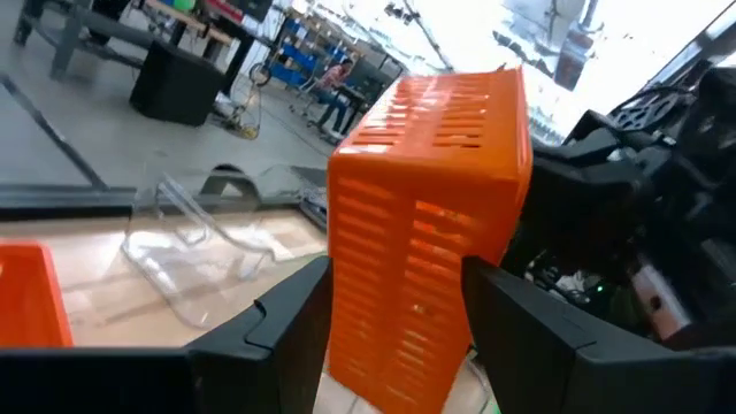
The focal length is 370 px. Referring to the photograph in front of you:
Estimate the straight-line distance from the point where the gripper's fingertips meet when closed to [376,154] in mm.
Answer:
36

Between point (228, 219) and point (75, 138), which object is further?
point (75, 138)

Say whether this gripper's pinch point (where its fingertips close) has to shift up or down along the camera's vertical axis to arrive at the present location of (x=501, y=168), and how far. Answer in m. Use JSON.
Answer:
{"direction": "up", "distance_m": 0.030}

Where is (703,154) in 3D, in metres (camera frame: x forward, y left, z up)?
(0.178, -0.161, 0.027)

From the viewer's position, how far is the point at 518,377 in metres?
0.076

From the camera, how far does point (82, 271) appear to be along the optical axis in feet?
1.118

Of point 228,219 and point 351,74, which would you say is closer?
point 228,219

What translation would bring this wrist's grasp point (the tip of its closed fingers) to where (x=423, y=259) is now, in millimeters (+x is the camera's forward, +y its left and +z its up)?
(5, -6, 4)

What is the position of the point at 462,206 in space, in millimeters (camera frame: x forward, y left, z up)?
(101, -25, 1)

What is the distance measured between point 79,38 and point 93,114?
3.363ft

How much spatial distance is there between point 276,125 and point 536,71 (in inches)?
129.93

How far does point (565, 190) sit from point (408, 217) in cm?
10.4

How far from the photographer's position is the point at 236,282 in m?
0.454

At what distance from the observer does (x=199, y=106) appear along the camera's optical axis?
3.402m

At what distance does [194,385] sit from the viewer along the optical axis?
35 mm

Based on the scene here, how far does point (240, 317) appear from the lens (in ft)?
0.226

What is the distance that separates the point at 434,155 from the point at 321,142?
5.625m

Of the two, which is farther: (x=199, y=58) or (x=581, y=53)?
(x=581, y=53)

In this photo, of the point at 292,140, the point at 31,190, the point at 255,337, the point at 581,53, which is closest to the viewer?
the point at 255,337

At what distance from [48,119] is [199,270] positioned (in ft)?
8.547

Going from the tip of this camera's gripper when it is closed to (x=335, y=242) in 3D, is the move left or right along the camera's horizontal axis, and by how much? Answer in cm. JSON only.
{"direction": "left", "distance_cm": 2.2}

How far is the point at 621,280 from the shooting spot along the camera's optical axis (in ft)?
0.580

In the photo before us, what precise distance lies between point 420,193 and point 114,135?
3031 mm

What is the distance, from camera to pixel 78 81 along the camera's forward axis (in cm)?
296.1

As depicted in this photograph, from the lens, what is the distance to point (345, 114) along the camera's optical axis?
569.4 centimetres

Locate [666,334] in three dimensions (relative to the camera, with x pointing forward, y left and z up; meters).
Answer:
(0.147, -0.118, -0.050)

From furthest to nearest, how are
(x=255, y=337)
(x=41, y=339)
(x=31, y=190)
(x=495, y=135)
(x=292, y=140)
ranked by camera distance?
(x=292, y=140)
(x=31, y=190)
(x=41, y=339)
(x=495, y=135)
(x=255, y=337)
